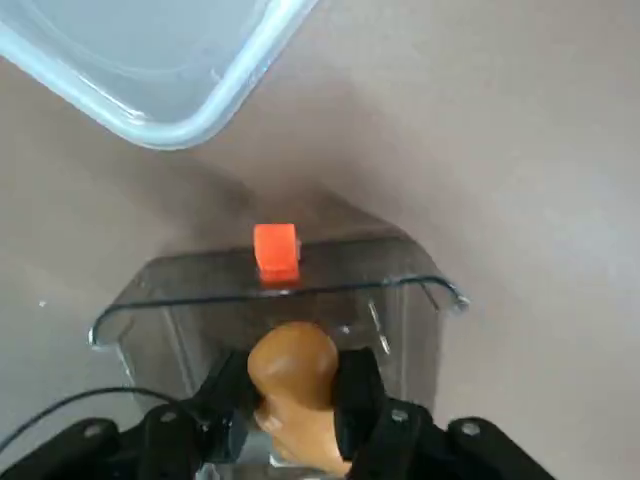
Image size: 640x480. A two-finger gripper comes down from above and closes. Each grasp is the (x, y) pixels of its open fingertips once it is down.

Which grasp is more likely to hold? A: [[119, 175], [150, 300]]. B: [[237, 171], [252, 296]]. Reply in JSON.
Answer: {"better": "B", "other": "off_balance"}

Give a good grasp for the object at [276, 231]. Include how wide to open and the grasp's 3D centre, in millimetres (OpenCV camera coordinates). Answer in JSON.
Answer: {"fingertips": [[305, 300], [319, 162]], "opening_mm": 62, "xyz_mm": [-5, -3, 160]}

